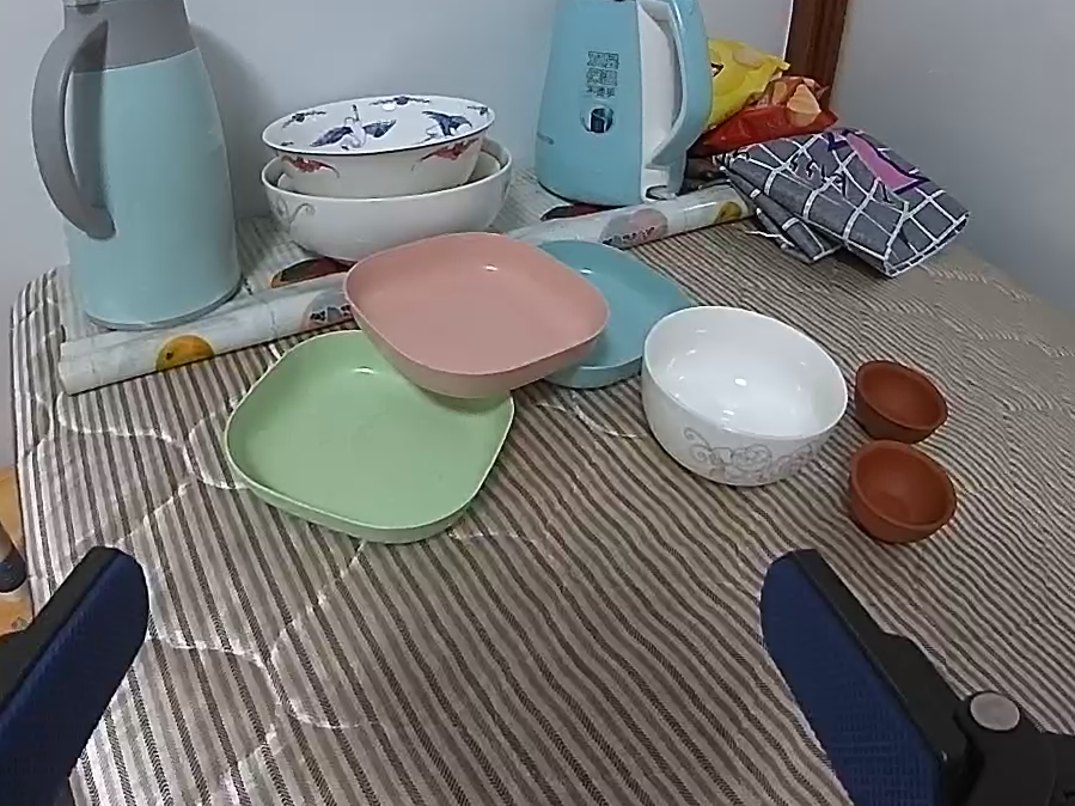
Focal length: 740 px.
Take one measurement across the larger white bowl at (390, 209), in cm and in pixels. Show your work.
Physical size ≈ 17.0 cm
Edges: (273, 213), (505, 195)
Size in pixels = sqrt((505 - 273)^2 + (213 - 195)^2) = 233 px
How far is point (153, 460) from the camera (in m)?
0.396
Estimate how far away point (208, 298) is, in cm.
50.4
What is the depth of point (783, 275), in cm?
59.7
